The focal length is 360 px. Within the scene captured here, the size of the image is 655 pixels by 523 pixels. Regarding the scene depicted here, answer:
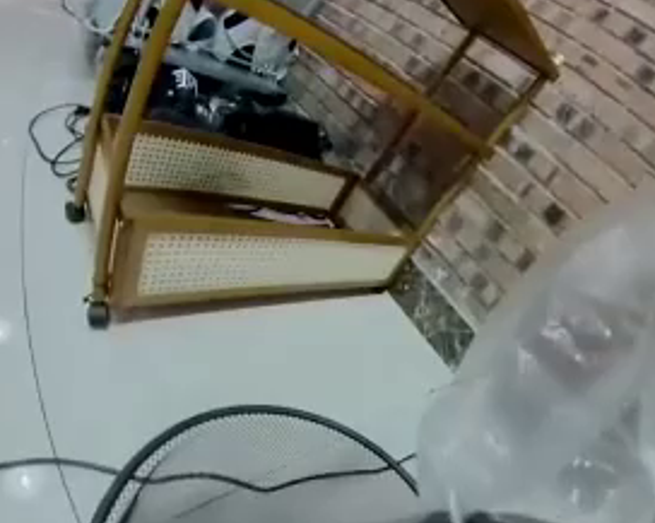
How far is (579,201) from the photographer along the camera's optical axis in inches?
25.51

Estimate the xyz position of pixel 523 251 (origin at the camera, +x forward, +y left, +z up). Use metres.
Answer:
(0.735, -0.428, 0.036)

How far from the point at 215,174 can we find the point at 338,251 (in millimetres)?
315

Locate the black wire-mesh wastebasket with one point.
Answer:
[191,521]

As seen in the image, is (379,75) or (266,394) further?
(266,394)

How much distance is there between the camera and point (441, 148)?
902 millimetres

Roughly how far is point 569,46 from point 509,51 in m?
0.143

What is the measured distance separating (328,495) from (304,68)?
134.8 cm

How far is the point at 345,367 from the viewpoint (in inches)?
27.09

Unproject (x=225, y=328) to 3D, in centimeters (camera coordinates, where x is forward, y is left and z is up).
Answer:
(63.4, 17.6, -11.0)

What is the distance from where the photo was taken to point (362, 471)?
1.697ft

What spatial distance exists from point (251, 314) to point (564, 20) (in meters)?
0.937

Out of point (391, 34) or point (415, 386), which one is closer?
point (415, 386)

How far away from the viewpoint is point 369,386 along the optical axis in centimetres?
67.2

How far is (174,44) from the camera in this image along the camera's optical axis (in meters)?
1.120

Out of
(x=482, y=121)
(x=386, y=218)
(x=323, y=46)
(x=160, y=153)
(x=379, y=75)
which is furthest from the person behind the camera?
(x=386, y=218)

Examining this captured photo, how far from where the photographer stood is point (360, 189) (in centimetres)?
101.8

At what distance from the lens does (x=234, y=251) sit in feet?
1.912
